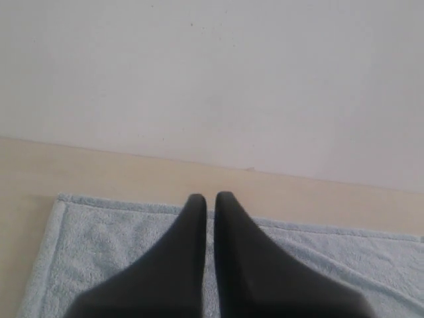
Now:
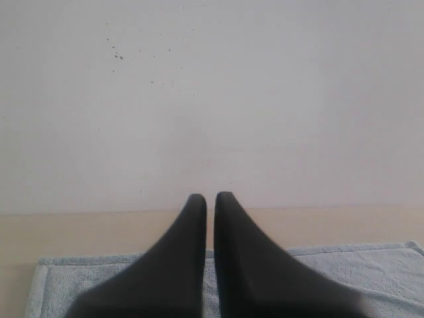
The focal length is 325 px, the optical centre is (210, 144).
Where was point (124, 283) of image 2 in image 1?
on the gripper
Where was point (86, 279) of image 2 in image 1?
[101, 222]
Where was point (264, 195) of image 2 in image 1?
[285, 164]
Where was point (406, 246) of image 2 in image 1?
[421, 241]
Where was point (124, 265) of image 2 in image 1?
[138, 214]
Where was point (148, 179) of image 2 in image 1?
[172, 130]
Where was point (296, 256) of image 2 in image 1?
[308, 232]
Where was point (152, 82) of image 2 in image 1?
[191, 28]
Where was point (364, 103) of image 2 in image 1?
[418, 86]
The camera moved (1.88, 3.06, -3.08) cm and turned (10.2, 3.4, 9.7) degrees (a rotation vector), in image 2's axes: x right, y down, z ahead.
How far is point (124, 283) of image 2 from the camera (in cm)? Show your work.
Same point in image 1: it moves with the camera, so can't triangulate
Depth by eye: about 6.1 cm
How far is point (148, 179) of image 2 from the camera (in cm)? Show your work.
Same point in image 1: (172, 130)
Lens distortion: small
Without the rotation = (172, 130) rotated by (-10.2, -3.4, -9.7) degrees = (155, 196)
Parallax in y = 196 - 179 = 17 px
Pixels from centre = 196 - 144 = 52 px
Depth = (focal length * move down - pixels from centre * move ahead) / parallax = (325 * 3.06 - 52 * (-3.08)) / 17 = (994.5 - (-160.16)) / 17 = 1154.66 / 17 = 67.9 cm
